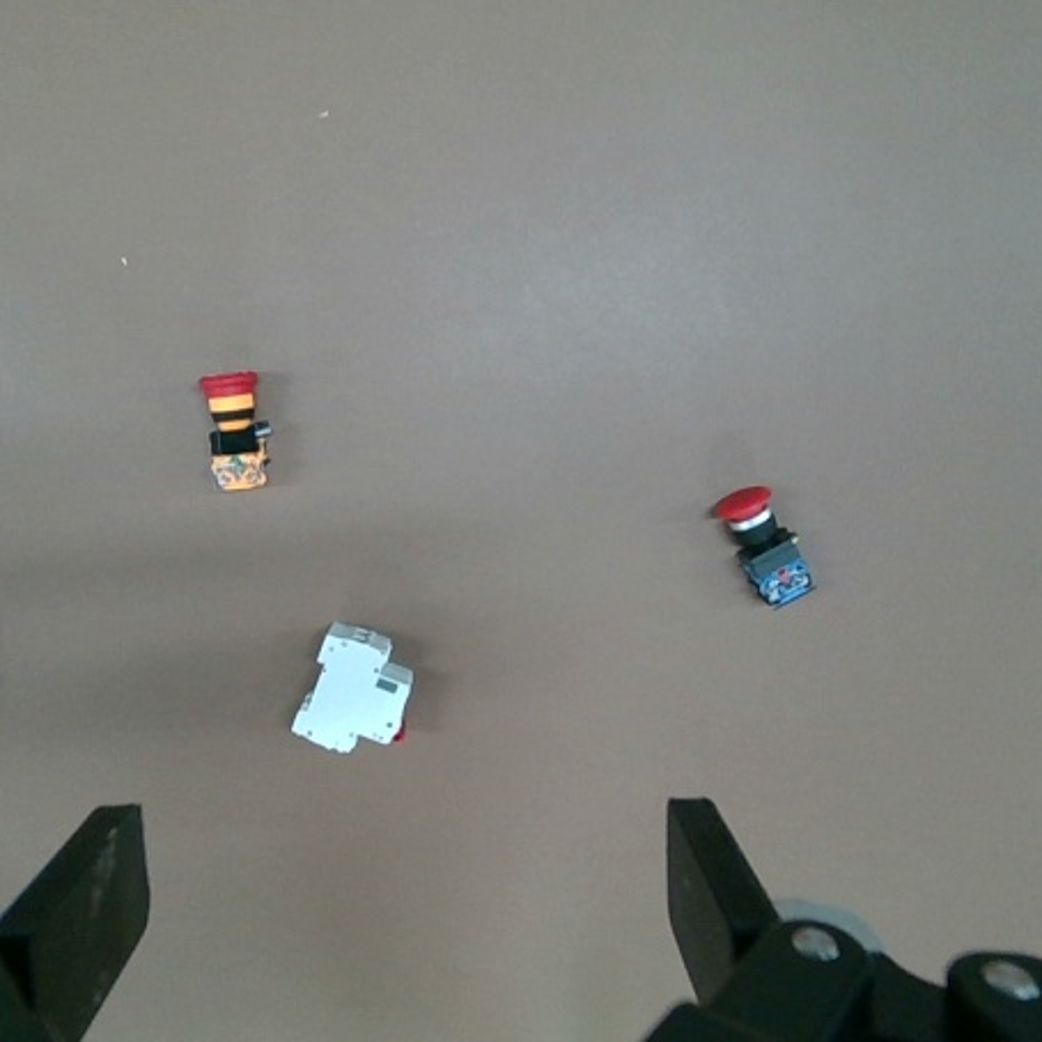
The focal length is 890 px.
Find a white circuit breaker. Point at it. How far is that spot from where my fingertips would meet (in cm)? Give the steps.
Where the fingertips would meet: pixel (405, 818), depth ≈ 16.4 cm
White circuit breaker: pixel (359, 696), depth ≈ 59.7 cm
Forward = object depth − fingertip depth = 59.7 − 16.4 = 43.3 cm
Right of the fingertips ≈ -6.0 cm
Down from the fingertips ≈ 7.6 cm
Total distance = √(forward² + right² + down²) = √(43.3² + (-6.0)² + 7.6²) = 44.4 cm
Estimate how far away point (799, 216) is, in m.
0.593
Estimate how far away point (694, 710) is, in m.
0.636
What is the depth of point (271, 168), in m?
0.590
